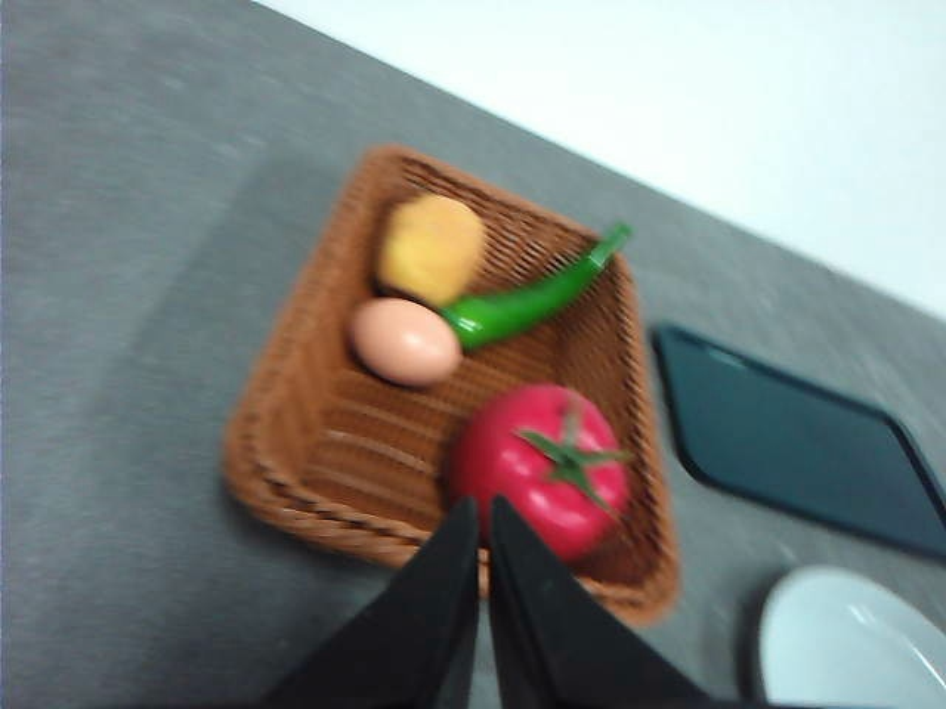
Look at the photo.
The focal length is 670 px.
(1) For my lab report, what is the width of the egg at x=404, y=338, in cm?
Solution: 4.1
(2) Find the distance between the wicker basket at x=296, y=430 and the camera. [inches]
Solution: 11.7
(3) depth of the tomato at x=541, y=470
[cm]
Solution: 28.4
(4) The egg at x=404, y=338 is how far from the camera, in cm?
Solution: 34.3
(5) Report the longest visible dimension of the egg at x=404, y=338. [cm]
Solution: 6.0
